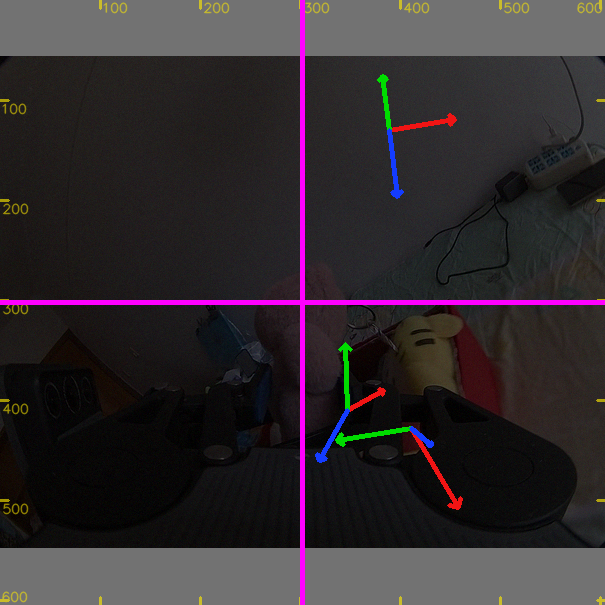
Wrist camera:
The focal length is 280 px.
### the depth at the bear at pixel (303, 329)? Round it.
Estimated at 13 cm.

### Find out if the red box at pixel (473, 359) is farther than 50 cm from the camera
no

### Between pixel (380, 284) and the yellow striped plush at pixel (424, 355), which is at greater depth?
Pixel (380, 284) lies farther out.

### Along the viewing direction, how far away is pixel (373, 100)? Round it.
It's 47 cm away.

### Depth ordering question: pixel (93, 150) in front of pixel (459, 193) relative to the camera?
no

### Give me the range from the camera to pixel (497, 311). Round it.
Estimated at 34 cm.

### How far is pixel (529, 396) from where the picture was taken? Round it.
Around 22 cm.

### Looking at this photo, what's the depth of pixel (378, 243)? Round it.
69 cm.

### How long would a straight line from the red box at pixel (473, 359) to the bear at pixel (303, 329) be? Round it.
My estimate is 20 cm.

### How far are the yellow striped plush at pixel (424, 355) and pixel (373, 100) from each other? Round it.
~54 cm

